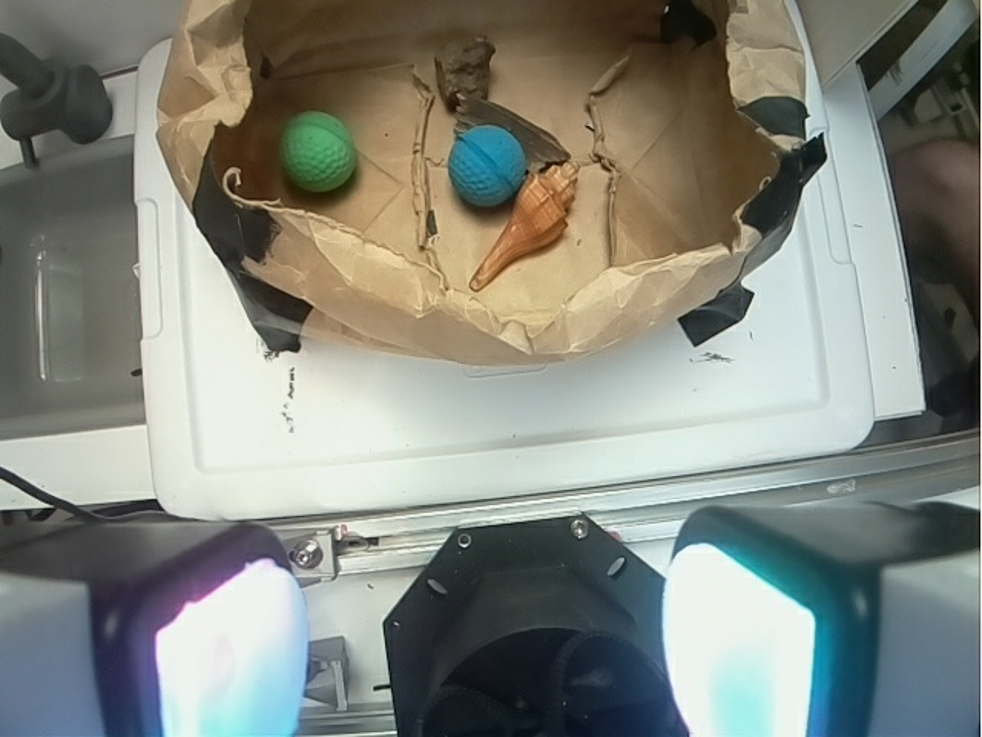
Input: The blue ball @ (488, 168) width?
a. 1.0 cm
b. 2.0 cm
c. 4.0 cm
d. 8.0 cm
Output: c
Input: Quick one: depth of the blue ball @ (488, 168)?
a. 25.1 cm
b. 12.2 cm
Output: a
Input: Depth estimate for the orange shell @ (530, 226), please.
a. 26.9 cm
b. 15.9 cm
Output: a
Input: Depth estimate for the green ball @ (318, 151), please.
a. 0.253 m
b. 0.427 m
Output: a
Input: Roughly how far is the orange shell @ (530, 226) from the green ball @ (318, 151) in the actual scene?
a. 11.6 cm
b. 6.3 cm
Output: a
